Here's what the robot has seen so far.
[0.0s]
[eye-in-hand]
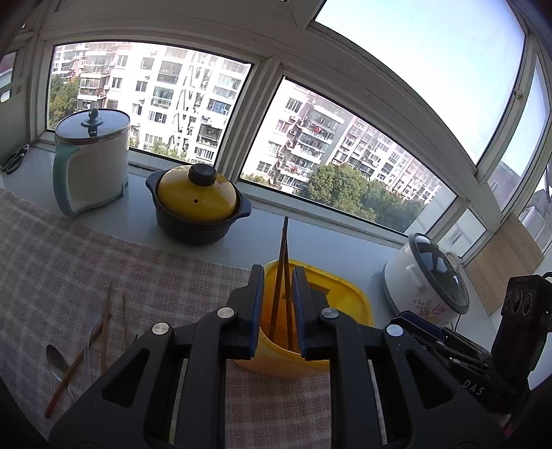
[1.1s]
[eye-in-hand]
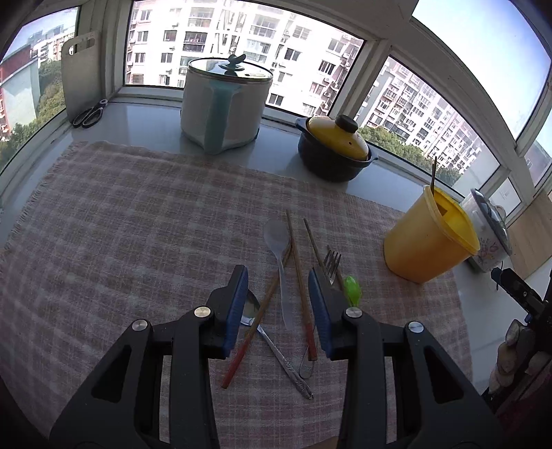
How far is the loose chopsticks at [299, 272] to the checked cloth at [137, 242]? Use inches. 8.5 in
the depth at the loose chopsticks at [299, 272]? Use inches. 10.8 in
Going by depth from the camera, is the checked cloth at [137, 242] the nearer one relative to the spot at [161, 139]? Yes
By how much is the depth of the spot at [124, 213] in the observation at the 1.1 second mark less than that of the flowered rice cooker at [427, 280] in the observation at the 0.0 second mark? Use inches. 4.3 in
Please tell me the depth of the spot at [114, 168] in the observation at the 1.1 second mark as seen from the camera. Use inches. 11.0 in
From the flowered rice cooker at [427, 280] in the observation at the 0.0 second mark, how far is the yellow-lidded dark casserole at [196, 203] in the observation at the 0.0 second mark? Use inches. 18.4 in
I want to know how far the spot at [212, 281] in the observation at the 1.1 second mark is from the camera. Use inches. 9.2 in
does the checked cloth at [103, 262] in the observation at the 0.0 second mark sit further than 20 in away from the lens No
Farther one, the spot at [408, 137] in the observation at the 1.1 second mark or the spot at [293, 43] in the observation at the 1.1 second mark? The spot at [408, 137] in the observation at the 1.1 second mark
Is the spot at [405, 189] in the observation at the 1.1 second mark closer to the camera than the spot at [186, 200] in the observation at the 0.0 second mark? No
